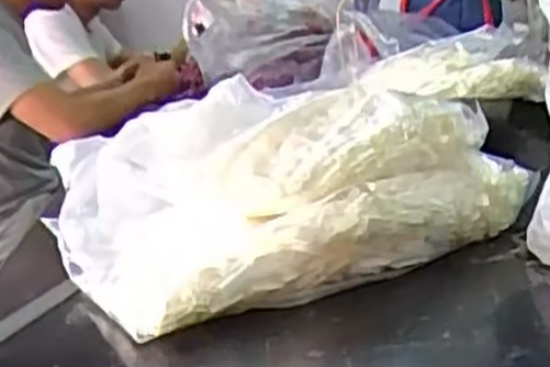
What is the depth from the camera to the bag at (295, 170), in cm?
77.8
